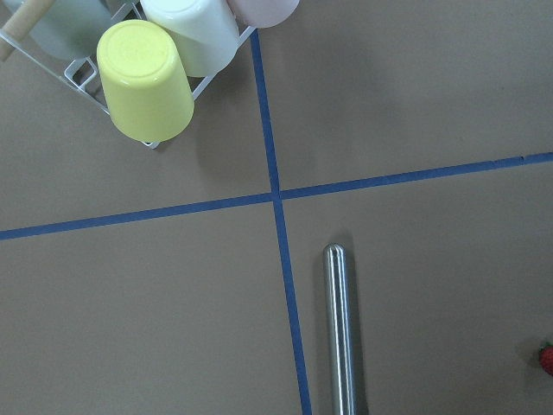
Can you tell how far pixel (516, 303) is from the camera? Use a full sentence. The z-distance from the camera to pixel (516, 303) is 41.7 centimeters.
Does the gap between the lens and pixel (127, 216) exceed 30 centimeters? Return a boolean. true
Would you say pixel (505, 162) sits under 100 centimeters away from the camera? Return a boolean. true
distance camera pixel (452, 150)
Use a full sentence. The depth of pixel (452, 150) is 43.2 centimeters.
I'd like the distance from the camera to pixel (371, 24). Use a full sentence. The distance between the camera and pixel (371, 24) comes out to 44.7 centimeters.
